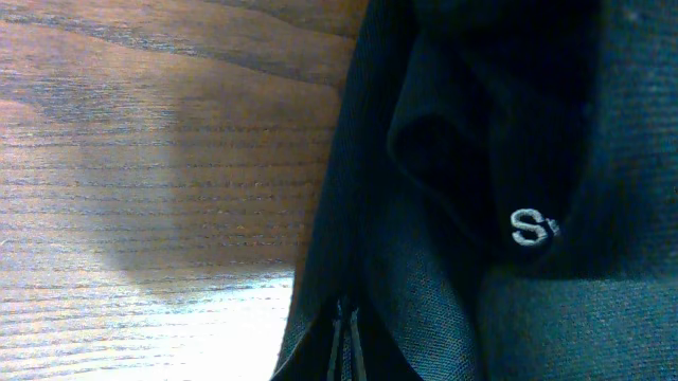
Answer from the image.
[request] You're looking through the wrist camera. How would you move to aim straight at the black garment seen at (506,123)?
[reply] Right by 53 millimetres, then up by 44 millimetres.
[request] In the direction the gripper is pointing, how far off is the black garment seen at (506,123)?
[reply] 37 millimetres.
